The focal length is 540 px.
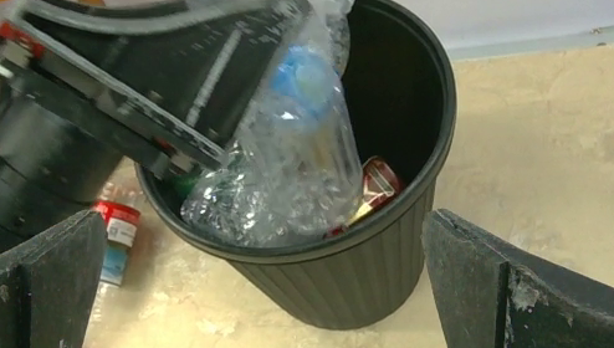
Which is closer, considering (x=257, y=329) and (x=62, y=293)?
(x=62, y=293)

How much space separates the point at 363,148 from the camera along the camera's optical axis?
0.566 metres

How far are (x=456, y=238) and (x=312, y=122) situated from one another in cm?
24.4

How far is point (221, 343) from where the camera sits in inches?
22.89

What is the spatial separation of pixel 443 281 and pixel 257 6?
0.146 meters

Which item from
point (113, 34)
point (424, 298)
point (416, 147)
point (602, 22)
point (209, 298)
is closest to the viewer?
point (113, 34)

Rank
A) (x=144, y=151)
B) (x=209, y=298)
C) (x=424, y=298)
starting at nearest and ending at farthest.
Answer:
(x=144, y=151) < (x=424, y=298) < (x=209, y=298)

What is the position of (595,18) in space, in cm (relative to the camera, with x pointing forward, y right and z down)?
(70.0, 36.5, -19.8)

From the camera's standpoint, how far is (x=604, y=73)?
662 mm

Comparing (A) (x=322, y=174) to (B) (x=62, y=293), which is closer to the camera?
(B) (x=62, y=293)

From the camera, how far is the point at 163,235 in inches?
26.23

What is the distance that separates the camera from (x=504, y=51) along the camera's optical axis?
2.337ft

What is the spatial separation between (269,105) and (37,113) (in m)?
0.166

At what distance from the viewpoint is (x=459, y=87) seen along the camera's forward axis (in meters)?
0.692

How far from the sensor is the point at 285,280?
0.380 metres

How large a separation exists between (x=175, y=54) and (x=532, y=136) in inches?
20.64

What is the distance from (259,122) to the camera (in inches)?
14.26

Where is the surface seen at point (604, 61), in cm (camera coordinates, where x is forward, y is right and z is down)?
(67.0, 35.9, -13.7)

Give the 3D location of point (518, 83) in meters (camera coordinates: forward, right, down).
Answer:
(0.678, 0.260, -0.111)

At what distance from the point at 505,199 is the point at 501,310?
20.86 inches

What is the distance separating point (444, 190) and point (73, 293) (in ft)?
1.780

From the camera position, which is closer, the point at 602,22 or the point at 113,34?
the point at 113,34

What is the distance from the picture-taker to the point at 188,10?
21.7cm
